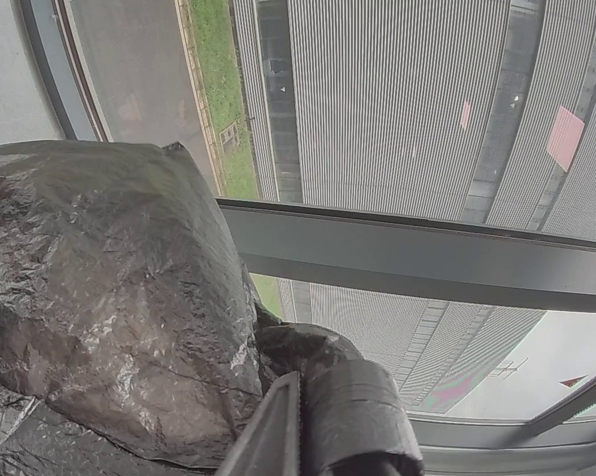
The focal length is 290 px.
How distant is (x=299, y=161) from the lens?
63.0 cm

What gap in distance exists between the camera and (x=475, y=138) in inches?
22.06

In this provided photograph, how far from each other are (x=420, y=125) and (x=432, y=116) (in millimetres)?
33

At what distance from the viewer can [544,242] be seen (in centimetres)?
52.2

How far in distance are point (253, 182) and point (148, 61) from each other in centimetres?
35.8

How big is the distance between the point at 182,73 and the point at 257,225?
0.388 metres

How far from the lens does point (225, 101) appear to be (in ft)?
2.068

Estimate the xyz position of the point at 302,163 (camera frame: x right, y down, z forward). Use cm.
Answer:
(0.9, -16.4, 63.1)

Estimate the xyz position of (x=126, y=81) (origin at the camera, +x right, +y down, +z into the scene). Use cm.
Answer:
(-39.1, -35.4, 55.3)

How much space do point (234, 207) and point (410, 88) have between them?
0.482 m

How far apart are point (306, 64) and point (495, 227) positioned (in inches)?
21.31

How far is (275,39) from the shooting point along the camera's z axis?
52.7 cm

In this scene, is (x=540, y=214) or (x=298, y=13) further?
(x=540, y=214)

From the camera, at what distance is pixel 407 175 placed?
61.9cm

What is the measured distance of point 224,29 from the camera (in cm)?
54.0

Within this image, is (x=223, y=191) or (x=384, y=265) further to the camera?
(x=223, y=191)

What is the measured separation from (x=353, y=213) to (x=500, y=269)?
32.7 centimetres

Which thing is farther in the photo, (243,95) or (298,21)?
(243,95)

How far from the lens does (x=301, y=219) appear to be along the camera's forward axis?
0.655 metres

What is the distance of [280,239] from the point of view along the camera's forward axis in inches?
24.54

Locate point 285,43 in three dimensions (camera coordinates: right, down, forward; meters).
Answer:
(-0.025, -0.398, 0.529)
